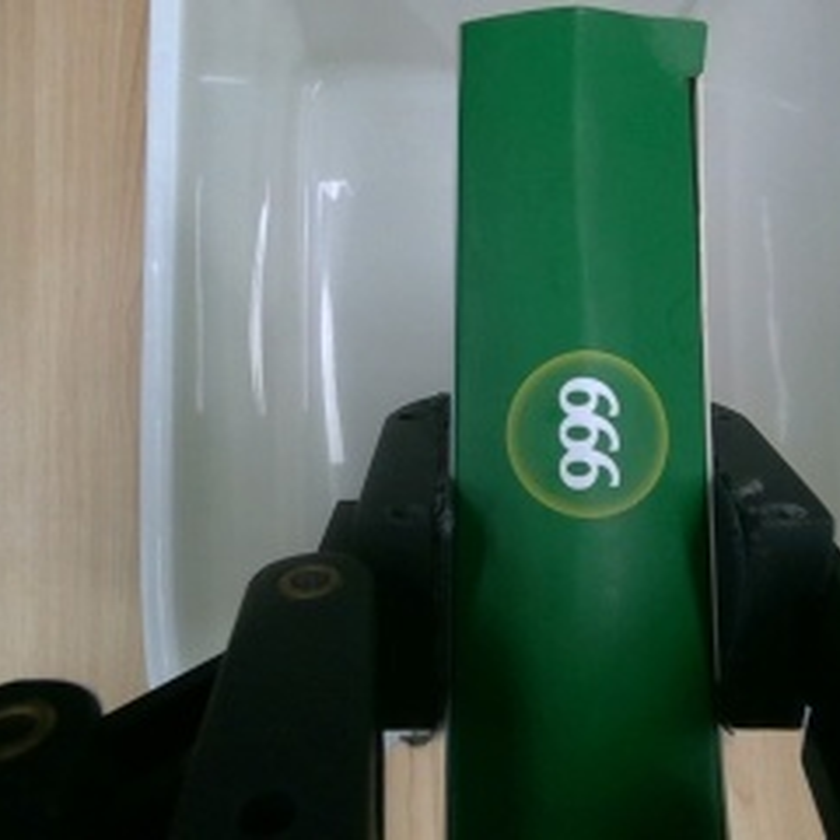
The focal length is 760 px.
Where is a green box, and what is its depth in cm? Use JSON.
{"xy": [586, 754], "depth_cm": 7.8}
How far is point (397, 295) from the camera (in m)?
0.30
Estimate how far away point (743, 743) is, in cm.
30.3
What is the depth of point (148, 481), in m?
0.17
